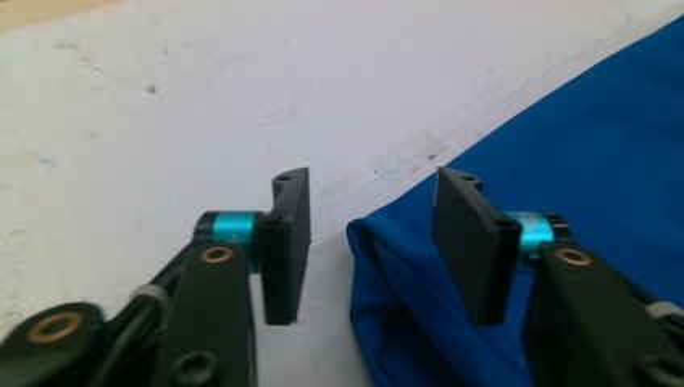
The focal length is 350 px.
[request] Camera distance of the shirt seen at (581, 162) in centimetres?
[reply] 16.8cm
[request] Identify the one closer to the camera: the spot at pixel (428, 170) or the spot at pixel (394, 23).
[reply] The spot at pixel (428, 170)
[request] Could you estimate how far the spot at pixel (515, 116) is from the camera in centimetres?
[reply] 18.6cm
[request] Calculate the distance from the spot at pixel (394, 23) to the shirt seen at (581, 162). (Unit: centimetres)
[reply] 14.3cm
